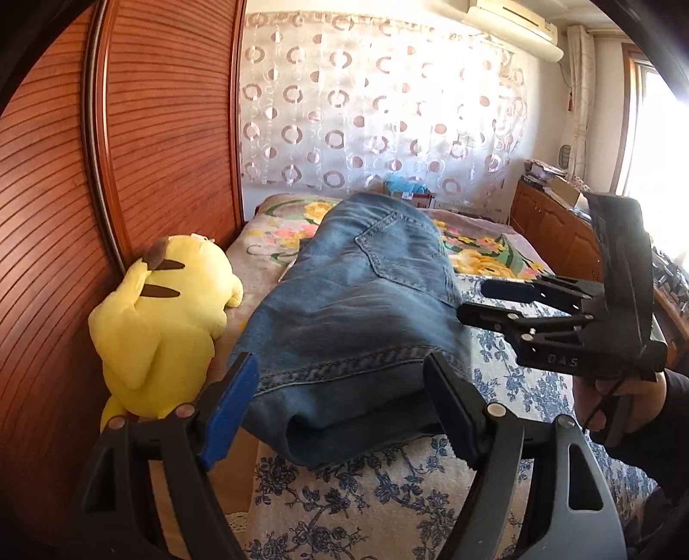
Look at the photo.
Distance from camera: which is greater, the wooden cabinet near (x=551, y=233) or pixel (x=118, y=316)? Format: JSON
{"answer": "wooden cabinet near (x=551, y=233)"}
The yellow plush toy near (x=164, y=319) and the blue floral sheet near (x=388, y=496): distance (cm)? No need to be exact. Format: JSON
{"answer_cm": 43}
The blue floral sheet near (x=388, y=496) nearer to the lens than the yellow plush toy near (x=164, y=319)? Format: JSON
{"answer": true}
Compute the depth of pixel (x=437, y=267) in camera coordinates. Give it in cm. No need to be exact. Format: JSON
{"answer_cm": 25}
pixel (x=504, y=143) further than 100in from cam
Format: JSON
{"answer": false}
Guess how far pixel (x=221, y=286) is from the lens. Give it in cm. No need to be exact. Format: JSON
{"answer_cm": 51}
